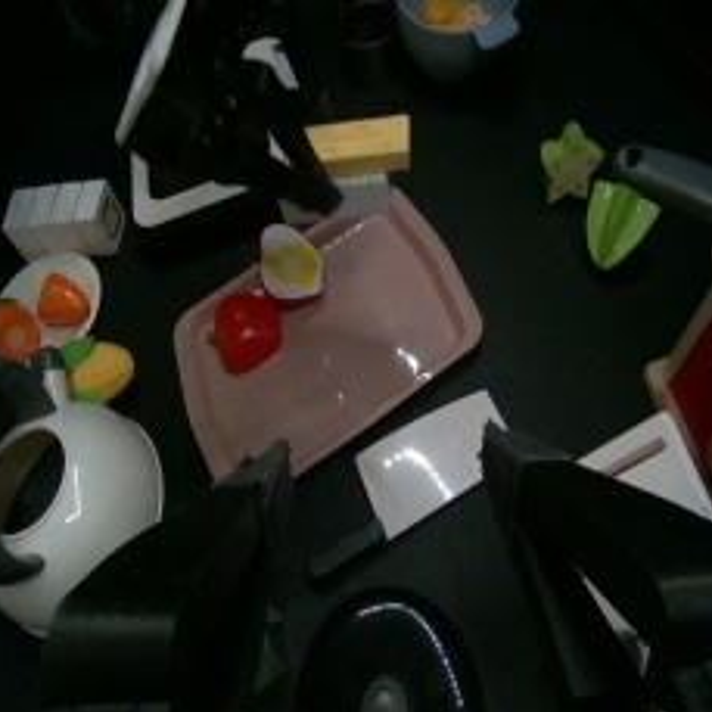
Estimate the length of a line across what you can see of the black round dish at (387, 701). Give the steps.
True size ≈ 10.6 cm
Opposite edges: (300, 693), (480, 693)
Size in pixels = 480 - 300 = 180 px
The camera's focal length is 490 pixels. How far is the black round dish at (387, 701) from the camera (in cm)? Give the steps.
Distance from the camera = focal length * true size / size in pixels = 490 * 10.6 / 180 = 28.9 cm
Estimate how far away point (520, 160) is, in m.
0.447
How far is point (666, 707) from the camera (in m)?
0.072
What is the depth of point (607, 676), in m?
0.103
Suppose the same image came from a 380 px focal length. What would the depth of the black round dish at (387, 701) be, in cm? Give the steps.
Distance from the camera = focal length * true size / size in pixels = 380 * 10.6 / 180 = 22.4 cm
